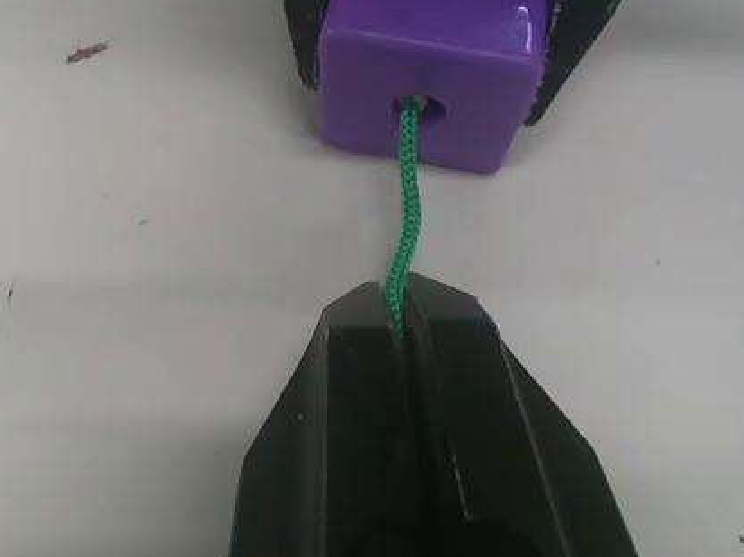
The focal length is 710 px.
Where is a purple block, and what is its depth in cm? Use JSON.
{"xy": [439, 6], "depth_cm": 9.2}
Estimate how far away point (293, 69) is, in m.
0.12
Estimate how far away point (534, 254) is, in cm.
10.7
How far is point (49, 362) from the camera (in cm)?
10.0
